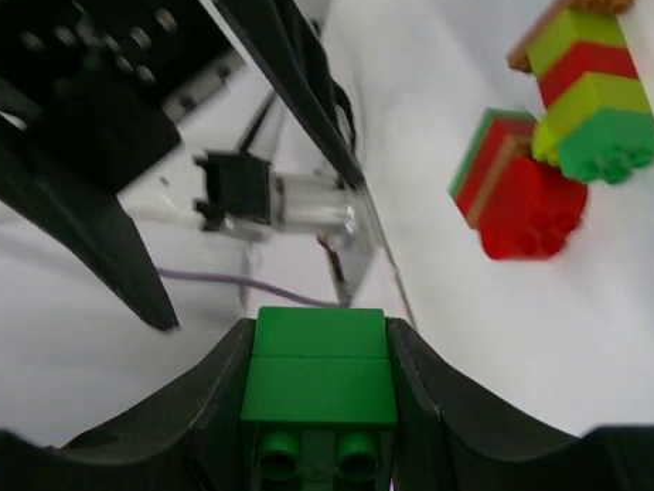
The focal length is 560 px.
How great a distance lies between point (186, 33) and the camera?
0.210 meters

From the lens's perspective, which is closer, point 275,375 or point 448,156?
point 275,375

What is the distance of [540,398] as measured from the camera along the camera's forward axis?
0.322 m

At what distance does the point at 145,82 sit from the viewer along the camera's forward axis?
217 millimetres

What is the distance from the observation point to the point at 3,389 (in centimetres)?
132.2

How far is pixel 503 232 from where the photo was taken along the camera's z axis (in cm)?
31.1

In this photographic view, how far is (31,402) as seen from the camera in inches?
54.43

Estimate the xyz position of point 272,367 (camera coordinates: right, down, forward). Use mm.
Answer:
(-12, 27, 122)

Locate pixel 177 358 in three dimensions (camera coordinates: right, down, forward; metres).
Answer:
(-0.376, 0.285, 1.404)

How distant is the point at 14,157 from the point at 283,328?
11.2 centimetres

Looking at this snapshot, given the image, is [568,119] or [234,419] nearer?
[234,419]

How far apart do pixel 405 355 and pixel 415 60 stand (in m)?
0.420

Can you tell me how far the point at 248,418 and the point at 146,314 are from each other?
0.092 metres

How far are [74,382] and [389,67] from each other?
3.950 feet

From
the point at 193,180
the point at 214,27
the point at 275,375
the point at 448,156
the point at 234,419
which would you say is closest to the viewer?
the point at 234,419

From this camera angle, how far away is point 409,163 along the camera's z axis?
1.613ft

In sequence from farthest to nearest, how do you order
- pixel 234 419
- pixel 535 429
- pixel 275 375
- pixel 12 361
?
pixel 12 361 → pixel 275 375 → pixel 234 419 → pixel 535 429

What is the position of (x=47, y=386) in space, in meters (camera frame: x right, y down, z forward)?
(-0.690, 0.350, 1.371)

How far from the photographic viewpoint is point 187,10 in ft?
0.669

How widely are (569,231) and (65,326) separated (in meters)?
1.159

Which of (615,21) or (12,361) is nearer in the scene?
(615,21)

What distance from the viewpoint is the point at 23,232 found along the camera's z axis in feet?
3.226

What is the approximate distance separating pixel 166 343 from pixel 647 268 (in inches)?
48.87
